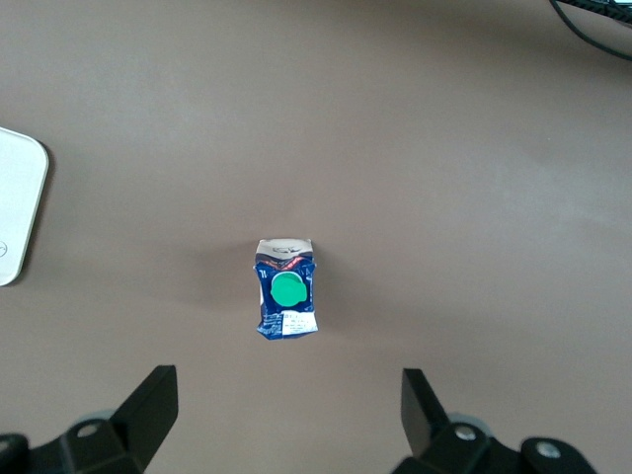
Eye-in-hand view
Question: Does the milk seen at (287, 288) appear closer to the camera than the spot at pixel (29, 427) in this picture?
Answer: yes

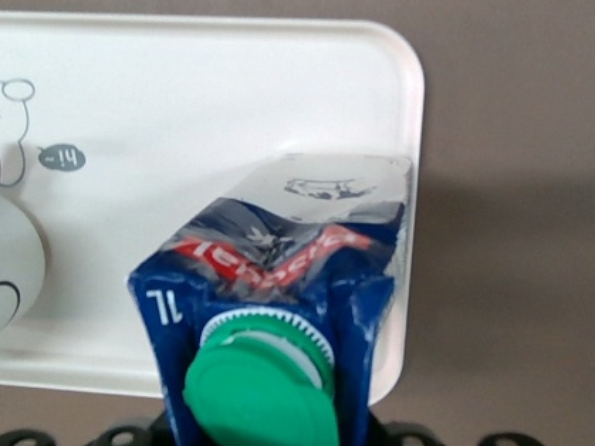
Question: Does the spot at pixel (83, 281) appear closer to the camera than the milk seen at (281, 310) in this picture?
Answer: no

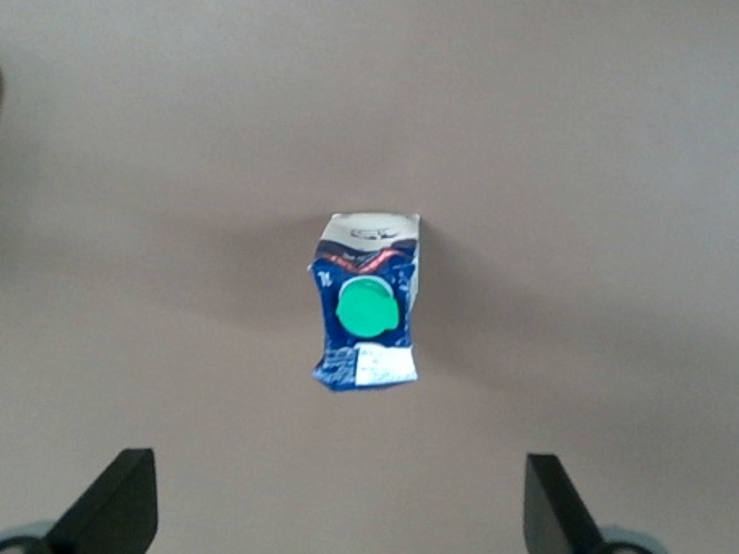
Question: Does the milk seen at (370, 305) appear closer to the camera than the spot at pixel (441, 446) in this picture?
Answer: yes

